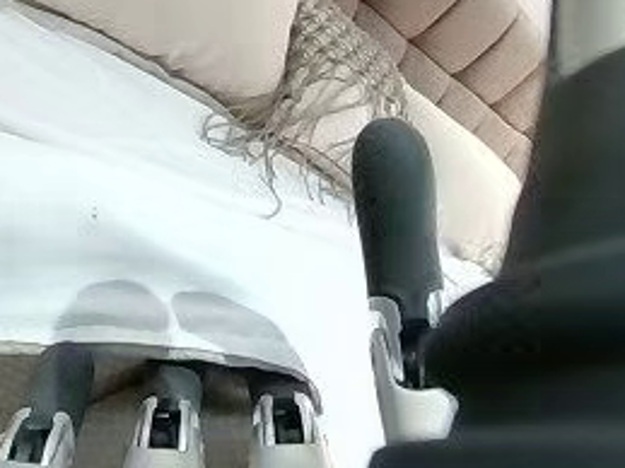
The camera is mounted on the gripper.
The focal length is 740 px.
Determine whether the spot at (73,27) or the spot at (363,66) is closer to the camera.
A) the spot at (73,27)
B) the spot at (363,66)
A
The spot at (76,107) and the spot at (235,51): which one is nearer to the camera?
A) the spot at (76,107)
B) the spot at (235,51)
A
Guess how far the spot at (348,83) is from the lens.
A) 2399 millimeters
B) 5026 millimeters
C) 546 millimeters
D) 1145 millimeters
D
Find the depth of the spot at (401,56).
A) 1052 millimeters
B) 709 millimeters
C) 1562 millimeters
C
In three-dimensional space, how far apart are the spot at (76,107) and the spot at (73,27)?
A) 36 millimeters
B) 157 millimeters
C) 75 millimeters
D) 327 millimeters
B
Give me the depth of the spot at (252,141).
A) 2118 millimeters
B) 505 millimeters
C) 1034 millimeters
C
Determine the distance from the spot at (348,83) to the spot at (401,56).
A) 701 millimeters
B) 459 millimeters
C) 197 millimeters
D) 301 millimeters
B
